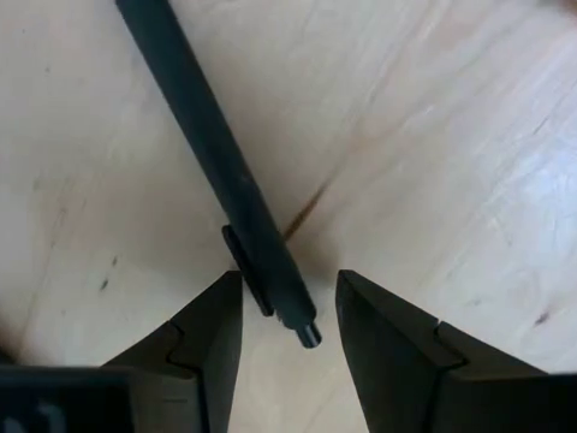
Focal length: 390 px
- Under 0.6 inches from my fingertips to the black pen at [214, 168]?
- no
